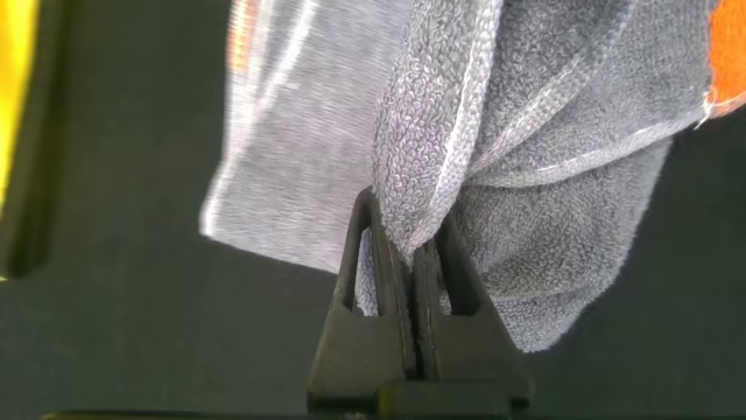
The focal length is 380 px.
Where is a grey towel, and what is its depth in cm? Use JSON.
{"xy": [540, 89], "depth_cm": 12.9}
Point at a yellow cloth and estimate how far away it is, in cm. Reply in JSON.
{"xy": [21, 50], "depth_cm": 17.0}
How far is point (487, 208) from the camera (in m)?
0.15
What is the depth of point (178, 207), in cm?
18.0
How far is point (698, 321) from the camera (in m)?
0.19
